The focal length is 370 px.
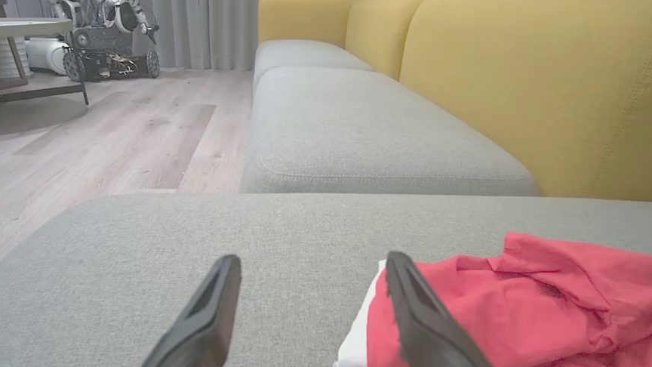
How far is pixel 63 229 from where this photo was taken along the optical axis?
1.277 feet

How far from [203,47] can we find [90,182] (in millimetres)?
2668

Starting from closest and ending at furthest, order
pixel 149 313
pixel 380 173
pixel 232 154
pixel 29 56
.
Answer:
pixel 149 313 < pixel 380 173 < pixel 232 154 < pixel 29 56

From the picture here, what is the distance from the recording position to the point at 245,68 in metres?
3.74

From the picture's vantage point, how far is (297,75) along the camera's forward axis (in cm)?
137.0

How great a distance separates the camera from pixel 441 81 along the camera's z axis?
1.27 meters

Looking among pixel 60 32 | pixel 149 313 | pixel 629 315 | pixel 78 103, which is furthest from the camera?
pixel 78 103

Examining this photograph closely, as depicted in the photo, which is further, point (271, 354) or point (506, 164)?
point (506, 164)

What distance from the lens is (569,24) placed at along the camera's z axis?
2.484ft

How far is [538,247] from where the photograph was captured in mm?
268

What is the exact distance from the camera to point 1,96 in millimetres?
1835

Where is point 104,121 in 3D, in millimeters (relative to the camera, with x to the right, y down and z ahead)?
(-1185, -335, 1963)

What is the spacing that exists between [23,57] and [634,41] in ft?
11.97

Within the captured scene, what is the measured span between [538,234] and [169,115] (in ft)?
6.93

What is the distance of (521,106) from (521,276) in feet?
2.29

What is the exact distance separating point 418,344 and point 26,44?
154.77 inches

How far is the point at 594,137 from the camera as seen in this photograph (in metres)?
0.68

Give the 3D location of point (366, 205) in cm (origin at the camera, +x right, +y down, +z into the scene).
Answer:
(5.1, 2.8, 46.6)

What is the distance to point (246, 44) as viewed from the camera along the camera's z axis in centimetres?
366.7

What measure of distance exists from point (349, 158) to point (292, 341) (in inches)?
18.36

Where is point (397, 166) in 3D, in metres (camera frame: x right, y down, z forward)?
(0.129, -0.029, 0.682)

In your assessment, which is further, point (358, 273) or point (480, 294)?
point (358, 273)

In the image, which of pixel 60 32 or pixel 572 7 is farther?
pixel 60 32
